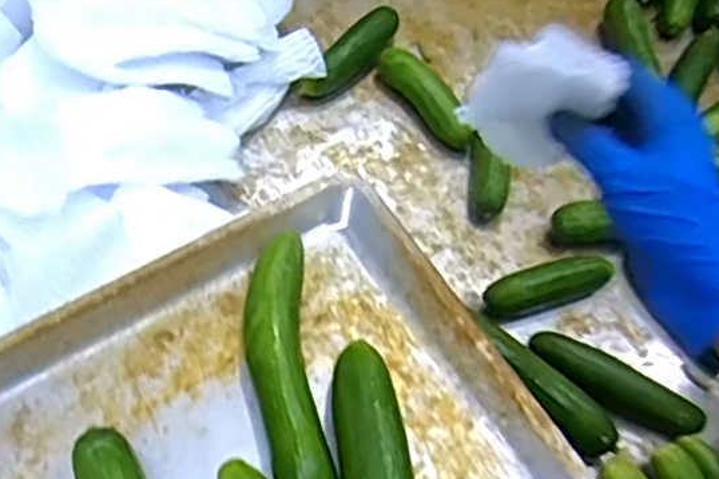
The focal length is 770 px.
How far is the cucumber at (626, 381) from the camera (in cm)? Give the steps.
Edges: (531, 337), (696, 433)
Physical span ≈ 14.3 cm
Span in the image = √((696 − 531)² + (433 − 337)²) = 191 px
Distance = focal length × physical span / span in the image = 770 × 14.3 / 191 = 57.6 cm
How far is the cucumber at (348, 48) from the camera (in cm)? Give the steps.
Edges: (396, 11), (307, 100)
Physical span ≈ 11.6 cm
Span in the image = √((396 − 307)² + (100 − 11)²) = 126 px
Distance = focal length × physical span / span in the image = 770 × 11.6 / 126 = 70.9 cm
